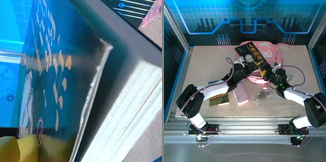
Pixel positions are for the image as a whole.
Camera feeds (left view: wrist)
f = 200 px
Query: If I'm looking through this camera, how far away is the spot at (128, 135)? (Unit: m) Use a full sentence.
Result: The depth of the spot at (128, 135) is 0.063 meters.
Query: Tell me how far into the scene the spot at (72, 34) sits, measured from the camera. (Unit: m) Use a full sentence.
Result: The distance between the lens and the spot at (72, 34) is 0.077 meters.
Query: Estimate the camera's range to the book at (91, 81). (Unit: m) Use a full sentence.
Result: The depth of the book at (91, 81) is 0.056 meters.
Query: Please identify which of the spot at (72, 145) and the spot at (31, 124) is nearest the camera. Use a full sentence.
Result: Of the spot at (72, 145) and the spot at (31, 124), the lower depth value goes to the spot at (72, 145).
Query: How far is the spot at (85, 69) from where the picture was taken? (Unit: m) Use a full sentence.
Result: The camera sees the spot at (85, 69) at a depth of 0.061 meters.
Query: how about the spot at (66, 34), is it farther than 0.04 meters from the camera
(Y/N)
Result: Y
